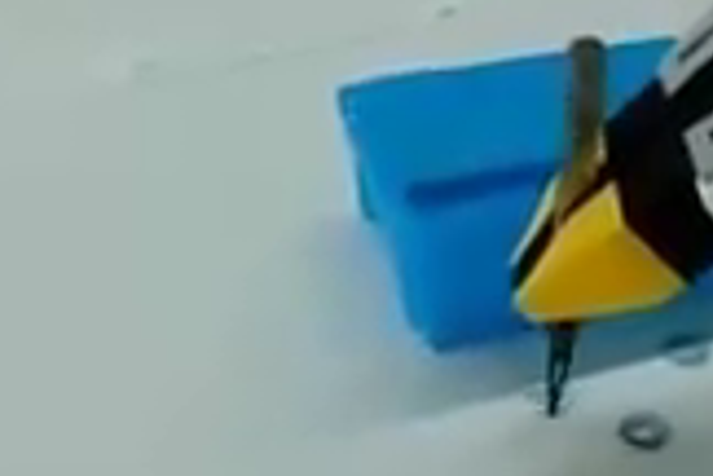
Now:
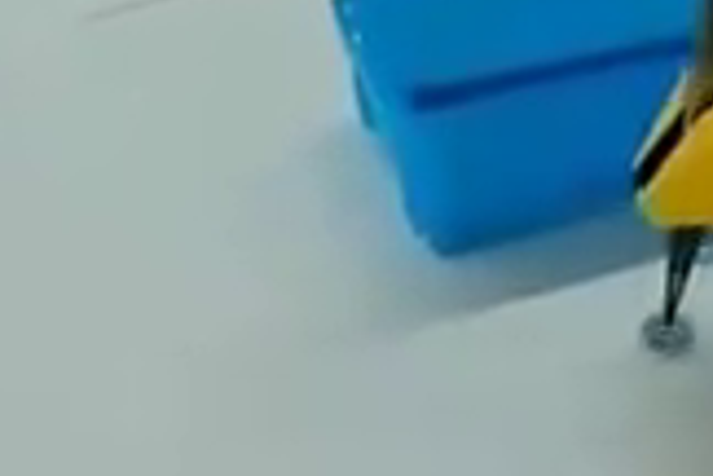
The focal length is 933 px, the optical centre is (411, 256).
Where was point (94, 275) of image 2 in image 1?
[99, 347]
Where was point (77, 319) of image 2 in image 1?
[81, 389]
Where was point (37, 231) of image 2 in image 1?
[43, 301]
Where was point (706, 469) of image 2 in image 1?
out of view
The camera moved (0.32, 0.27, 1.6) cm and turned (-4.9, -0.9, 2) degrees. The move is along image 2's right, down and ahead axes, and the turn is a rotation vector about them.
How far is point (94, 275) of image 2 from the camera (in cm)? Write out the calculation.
Same point in image 1: (99, 347)
Lens distortion: too large to triangulate
Depth by eye ~ 32.7 cm
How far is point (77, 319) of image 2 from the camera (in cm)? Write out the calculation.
Same point in image 1: (81, 389)
Lens distortion: too large to triangulate
Depth by eye ~ 30.8 cm
